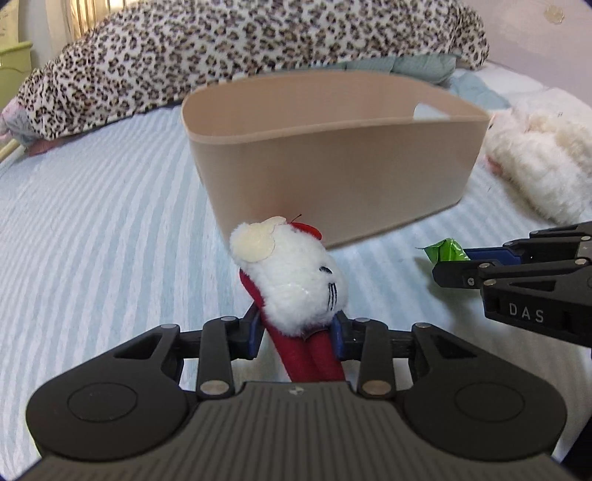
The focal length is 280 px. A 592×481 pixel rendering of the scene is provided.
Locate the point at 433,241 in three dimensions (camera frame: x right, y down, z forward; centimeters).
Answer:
(13.1, 0.1, 24.3)

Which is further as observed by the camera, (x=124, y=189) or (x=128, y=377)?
(x=124, y=189)

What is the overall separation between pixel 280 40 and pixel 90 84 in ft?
1.602

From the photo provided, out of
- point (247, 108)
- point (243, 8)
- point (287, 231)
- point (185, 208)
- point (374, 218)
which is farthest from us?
point (243, 8)

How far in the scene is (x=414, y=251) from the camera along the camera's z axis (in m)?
0.235

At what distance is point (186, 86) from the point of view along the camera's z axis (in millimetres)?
539

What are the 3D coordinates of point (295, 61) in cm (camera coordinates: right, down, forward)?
(-0.6, -42.8, 56.3)

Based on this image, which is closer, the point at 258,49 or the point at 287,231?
the point at 287,231

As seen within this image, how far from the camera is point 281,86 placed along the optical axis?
0.308 m

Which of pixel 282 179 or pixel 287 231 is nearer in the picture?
pixel 287 231

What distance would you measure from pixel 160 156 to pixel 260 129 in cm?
17.4

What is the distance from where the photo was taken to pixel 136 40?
455 millimetres

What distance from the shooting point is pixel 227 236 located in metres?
0.211

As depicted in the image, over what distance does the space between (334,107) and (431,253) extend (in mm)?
251

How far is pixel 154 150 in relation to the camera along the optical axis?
1.318ft

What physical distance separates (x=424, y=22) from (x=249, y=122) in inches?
24.95

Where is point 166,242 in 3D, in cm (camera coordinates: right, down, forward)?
(-12.7, 0.2, 24.7)

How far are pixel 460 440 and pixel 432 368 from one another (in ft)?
0.090

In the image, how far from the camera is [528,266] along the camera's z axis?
0.342 ft

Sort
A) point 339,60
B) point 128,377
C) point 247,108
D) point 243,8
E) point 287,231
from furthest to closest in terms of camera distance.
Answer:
point 339,60
point 243,8
point 247,108
point 287,231
point 128,377

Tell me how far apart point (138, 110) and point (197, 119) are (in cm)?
44.0

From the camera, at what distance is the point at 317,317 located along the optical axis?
119 millimetres

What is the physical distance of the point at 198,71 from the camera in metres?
0.524
